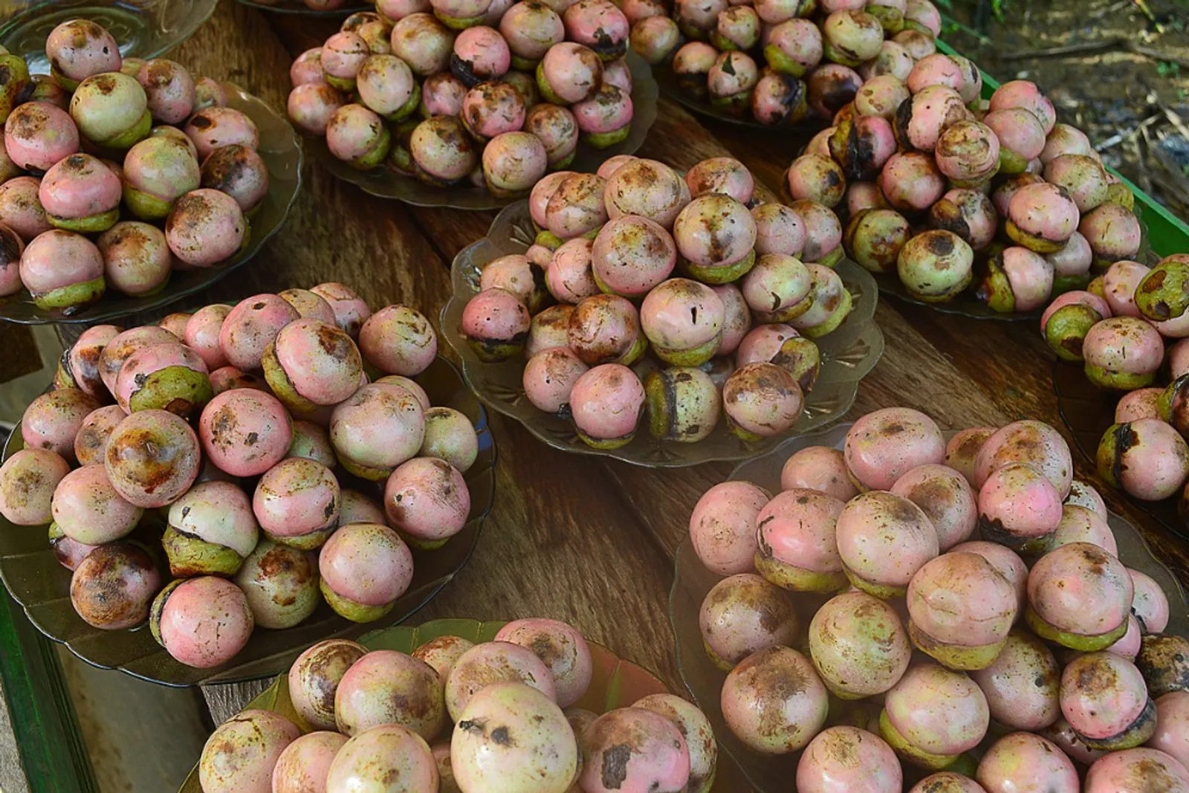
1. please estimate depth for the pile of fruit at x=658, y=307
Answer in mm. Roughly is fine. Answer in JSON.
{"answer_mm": 646}
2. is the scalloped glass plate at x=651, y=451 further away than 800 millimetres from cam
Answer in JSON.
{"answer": false}
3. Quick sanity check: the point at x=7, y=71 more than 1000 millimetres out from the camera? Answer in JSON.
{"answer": false}
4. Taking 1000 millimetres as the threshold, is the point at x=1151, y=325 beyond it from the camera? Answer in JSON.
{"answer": false}
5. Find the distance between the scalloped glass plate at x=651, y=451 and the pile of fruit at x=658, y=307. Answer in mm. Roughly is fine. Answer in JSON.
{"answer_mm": 70}
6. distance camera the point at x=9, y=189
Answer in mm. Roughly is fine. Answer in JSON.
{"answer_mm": 706}
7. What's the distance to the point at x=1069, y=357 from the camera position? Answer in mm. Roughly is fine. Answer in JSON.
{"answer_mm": 727}
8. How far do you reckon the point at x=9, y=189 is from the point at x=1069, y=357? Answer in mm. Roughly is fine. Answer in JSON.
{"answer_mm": 563}
